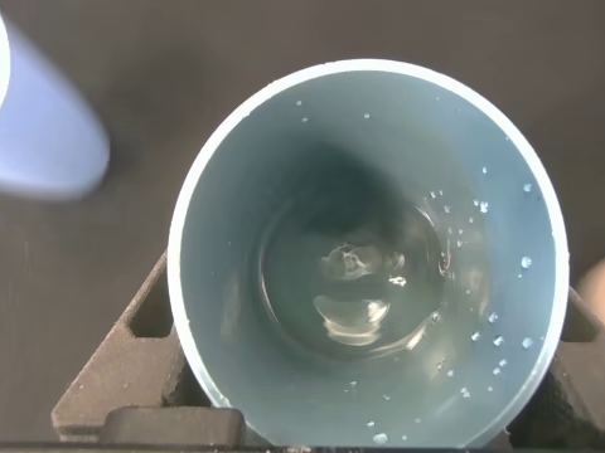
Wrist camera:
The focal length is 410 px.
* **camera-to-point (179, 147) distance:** 0.29 metres
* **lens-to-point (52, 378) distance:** 0.26 metres
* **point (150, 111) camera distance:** 0.30 metres
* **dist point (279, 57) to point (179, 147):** 0.10 metres
